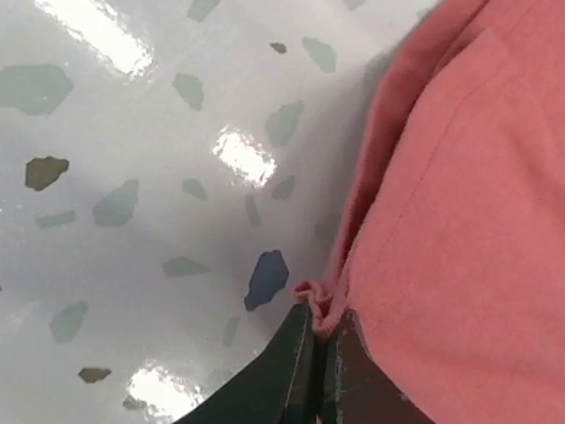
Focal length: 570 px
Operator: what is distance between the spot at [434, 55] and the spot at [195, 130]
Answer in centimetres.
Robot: Roughly 8.5 cm.
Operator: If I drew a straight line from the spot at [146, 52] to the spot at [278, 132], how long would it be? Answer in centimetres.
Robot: About 4.5 cm apart.
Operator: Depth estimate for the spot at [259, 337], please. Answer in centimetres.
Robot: Approximately 19.1 cm.
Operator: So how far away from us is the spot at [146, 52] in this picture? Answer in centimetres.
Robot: Maybe 17.3 cm.
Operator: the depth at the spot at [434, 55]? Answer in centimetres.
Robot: It's 19.2 cm away.
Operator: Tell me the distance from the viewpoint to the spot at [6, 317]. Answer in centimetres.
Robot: Maybe 17.2 cm.
